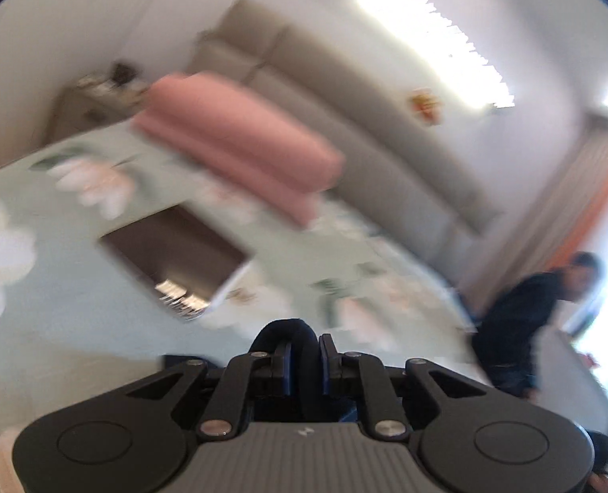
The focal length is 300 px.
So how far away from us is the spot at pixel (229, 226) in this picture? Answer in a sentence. That's 24.2 inches.
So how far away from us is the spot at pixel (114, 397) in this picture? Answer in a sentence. That's 2.3 inches.
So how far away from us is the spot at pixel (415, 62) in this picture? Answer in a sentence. That's 52.7 inches.
